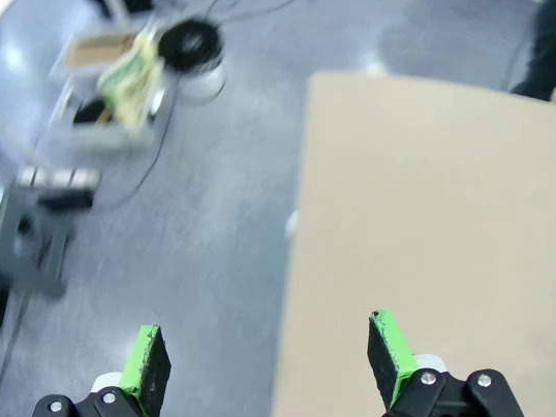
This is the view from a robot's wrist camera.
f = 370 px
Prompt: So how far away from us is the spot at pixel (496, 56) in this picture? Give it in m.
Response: Approximately 1.658 m

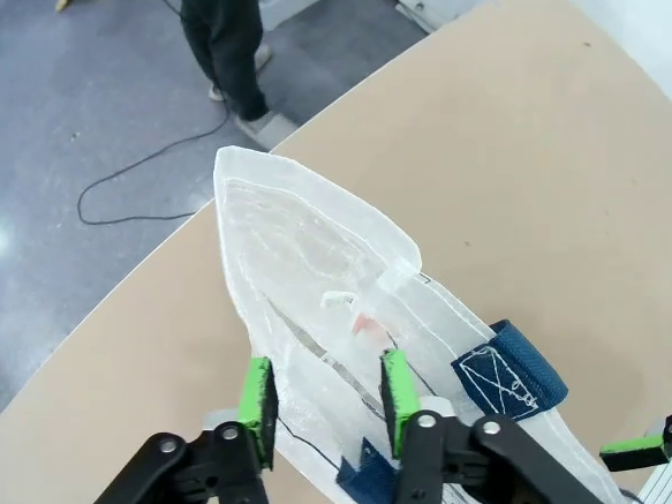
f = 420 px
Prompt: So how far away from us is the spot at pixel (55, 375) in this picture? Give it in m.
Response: Approximately 0.356 m

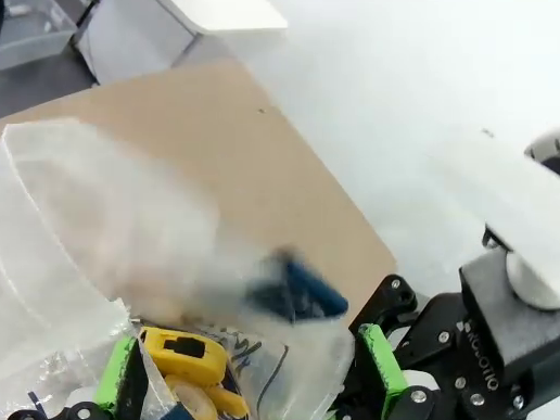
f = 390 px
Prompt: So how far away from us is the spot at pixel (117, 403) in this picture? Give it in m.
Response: Approximately 0.095 m

